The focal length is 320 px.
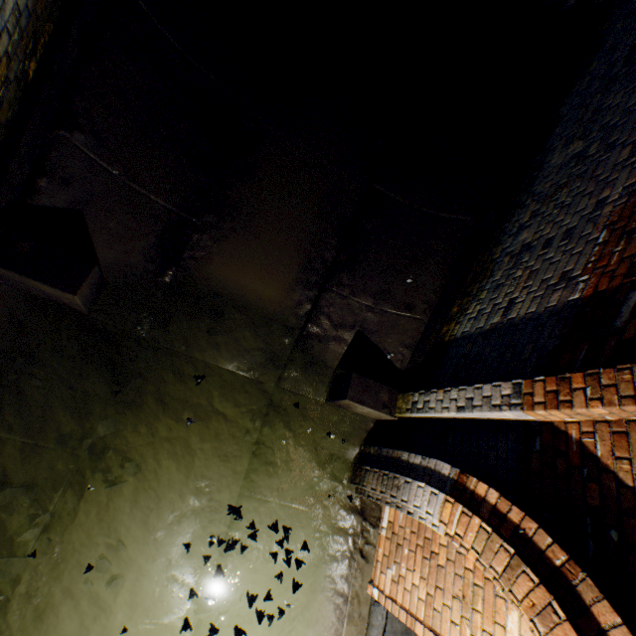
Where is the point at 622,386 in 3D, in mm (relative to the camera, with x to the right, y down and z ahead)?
(1828, 408, 1908)

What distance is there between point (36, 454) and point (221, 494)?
1783 millimetres

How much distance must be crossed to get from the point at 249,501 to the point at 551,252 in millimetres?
4045

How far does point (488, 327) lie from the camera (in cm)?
335

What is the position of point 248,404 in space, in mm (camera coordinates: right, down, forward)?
(-861, 1084, 3963)

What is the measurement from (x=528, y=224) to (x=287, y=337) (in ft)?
9.93

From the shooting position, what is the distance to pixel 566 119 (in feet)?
11.7

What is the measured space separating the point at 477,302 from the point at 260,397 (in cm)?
285

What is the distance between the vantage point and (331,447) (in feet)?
13.1

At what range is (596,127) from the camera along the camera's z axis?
3162mm

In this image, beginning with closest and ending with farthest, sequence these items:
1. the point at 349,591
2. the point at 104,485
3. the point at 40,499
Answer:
the point at 40,499, the point at 104,485, the point at 349,591

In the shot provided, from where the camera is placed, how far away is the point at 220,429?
374 cm

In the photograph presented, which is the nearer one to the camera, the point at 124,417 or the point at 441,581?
the point at 441,581

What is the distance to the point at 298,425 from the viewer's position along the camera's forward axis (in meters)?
4.01

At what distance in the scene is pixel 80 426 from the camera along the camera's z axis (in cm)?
310

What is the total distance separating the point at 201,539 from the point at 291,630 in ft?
4.28

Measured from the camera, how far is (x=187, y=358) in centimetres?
380

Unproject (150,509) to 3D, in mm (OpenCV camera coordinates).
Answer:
(-1716, 1961, 3260)

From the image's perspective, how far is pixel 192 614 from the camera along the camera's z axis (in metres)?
3.18

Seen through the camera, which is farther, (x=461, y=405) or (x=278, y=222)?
(x=278, y=222)

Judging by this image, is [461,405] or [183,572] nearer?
[461,405]

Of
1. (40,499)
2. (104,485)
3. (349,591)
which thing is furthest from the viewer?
(349,591)

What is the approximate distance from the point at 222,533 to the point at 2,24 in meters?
4.65
